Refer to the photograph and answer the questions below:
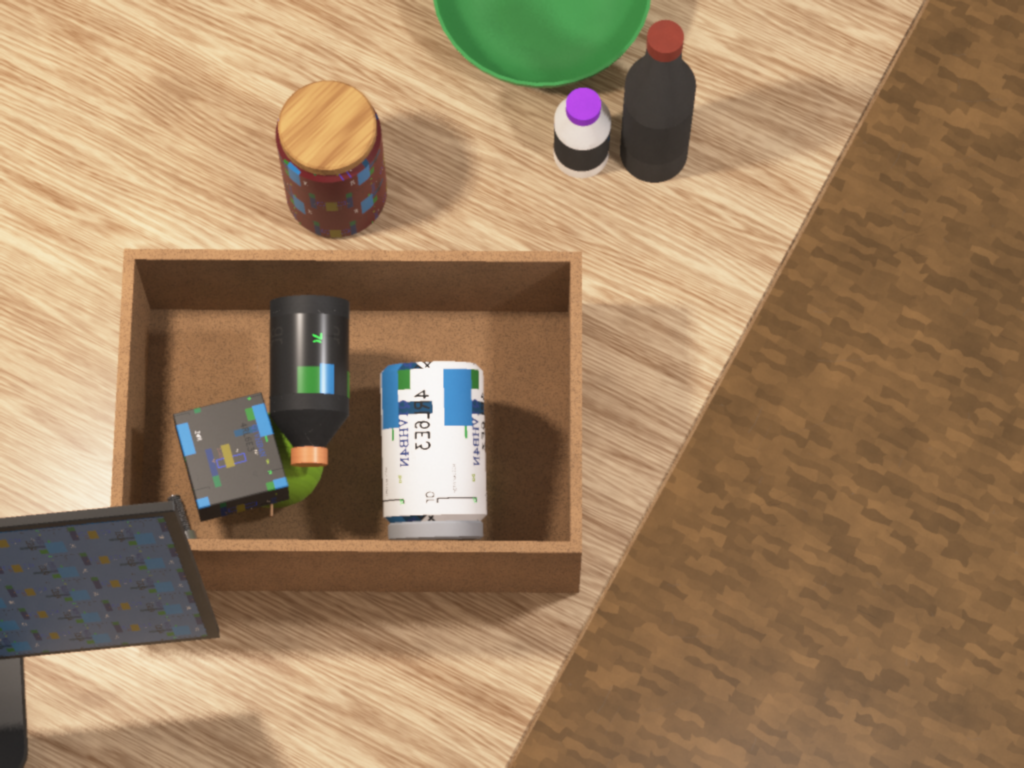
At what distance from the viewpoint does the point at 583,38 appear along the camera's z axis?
274.5 cm

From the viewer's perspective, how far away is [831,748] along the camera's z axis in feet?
10.698

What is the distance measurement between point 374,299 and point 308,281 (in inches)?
2.67

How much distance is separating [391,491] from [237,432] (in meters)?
0.134

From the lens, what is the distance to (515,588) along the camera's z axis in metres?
2.567

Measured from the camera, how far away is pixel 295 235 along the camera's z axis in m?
2.687

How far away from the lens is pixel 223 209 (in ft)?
8.844

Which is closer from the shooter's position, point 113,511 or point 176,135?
point 113,511

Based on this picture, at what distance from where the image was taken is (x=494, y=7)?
9.041ft

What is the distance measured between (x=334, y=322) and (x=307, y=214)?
0.168m

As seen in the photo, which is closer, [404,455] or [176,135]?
[404,455]

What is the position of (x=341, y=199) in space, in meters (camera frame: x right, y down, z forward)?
(-0.144, -0.156, 2.603)

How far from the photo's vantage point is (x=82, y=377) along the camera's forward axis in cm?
264.4

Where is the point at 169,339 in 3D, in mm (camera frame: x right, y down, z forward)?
(-295, -38, 2652)

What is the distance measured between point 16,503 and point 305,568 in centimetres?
27.2

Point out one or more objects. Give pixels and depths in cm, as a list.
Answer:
- bottle (309,372): 249.7 cm

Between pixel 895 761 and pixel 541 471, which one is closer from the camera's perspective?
pixel 541 471

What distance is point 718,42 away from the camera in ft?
9.017
